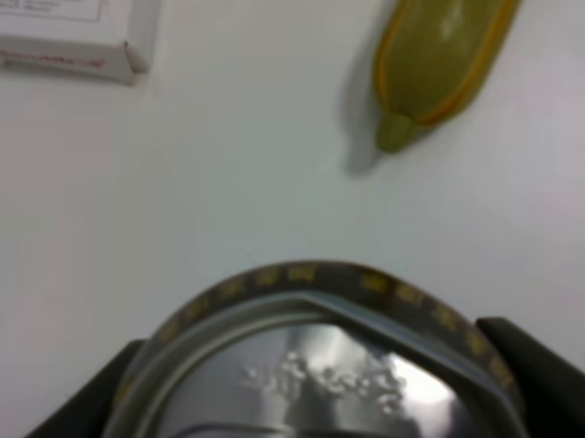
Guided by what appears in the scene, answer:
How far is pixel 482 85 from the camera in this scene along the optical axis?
0.243 m

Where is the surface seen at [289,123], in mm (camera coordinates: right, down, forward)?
(-1, -45, 266)

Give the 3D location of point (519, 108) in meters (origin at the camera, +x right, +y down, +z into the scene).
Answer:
(0.107, -0.052, 0.265)

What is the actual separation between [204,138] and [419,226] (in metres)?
0.109

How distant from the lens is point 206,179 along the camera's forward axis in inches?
10.33

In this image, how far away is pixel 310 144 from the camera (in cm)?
26.4

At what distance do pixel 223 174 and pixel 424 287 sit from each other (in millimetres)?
106

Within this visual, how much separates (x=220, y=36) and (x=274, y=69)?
3.1 cm

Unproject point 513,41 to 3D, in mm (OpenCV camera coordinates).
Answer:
(106, -85, 271)

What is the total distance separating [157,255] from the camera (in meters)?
0.257

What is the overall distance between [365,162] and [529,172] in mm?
76

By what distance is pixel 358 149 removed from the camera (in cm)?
26.3

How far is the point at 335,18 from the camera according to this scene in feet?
0.895

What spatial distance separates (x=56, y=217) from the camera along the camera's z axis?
0.858 ft

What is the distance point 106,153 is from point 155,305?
7.6 cm

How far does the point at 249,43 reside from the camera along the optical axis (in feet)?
0.892

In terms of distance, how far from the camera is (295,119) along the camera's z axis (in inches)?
10.46

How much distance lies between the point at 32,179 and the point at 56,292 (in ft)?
0.177
